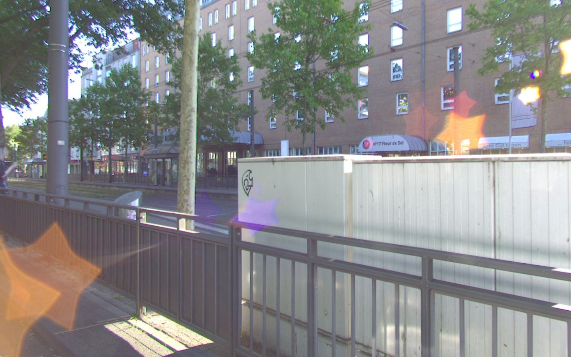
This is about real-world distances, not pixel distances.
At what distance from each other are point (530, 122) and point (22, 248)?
22.5m

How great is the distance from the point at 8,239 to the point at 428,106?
91.6ft

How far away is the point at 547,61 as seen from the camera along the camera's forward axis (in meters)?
12.7

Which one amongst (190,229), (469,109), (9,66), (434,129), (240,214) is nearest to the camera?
(190,229)

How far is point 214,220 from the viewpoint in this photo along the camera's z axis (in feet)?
43.9

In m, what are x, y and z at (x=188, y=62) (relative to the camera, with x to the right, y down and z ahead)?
(-1.01, -1.18, 4.21)

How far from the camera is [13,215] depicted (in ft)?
24.0

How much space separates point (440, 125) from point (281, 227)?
71.9ft

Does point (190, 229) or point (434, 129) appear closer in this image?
point (190, 229)

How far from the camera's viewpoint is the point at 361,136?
114 feet

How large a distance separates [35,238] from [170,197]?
19605 mm

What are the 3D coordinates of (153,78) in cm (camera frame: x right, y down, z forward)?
(-2044, -1513, 6328)

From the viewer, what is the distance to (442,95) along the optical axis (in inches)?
1152

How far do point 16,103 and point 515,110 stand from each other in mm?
44046

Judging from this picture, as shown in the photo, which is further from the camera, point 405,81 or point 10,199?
point 405,81

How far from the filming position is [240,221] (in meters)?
12.7

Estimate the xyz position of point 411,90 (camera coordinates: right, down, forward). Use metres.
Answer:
(9.96, -6.75, 30.98)

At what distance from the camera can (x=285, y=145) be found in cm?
4127

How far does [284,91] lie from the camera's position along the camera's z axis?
20.4m

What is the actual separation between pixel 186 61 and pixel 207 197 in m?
19.9

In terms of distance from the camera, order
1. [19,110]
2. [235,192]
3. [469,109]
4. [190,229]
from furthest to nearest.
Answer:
[19,110], [469,109], [190,229], [235,192]

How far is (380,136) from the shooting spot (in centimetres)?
3308
